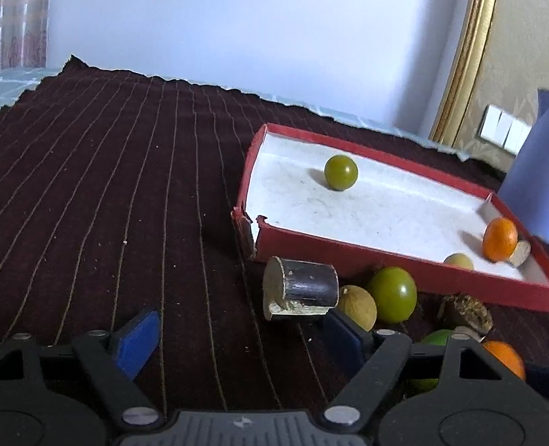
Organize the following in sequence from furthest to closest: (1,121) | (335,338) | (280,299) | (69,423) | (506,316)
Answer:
(1,121) → (506,316) → (280,299) → (335,338) → (69,423)

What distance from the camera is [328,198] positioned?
1.027ft

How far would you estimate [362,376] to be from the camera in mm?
74

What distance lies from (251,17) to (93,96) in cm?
54.5

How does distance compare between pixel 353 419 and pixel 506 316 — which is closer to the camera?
pixel 353 419

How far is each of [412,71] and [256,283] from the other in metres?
0.843

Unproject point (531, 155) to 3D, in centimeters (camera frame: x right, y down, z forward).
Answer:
(39.5, -10.5, 40.9)

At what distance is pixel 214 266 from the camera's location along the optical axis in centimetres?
20.3

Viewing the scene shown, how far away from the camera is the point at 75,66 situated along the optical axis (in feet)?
1.784

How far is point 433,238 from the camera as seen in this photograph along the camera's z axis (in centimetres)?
30.2

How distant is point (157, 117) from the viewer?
1.287 feet

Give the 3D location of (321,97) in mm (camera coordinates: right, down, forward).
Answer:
(130, -338, 880)

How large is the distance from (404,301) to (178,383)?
130 mm

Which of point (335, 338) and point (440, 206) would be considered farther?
point (440, 206)

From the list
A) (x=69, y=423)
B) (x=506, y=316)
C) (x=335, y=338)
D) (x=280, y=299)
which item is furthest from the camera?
(x=506, y=316)

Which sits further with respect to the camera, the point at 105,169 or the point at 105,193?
the point at 105,169

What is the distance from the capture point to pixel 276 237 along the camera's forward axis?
19.4 cm

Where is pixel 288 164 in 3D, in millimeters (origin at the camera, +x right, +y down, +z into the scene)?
(14, -60, 349)

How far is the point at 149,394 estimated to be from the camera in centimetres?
12.2

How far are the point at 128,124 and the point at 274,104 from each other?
280 mm

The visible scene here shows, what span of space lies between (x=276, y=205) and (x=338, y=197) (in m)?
0.073

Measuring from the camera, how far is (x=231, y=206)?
0.865 feet

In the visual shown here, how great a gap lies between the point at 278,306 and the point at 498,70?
2.859 feet
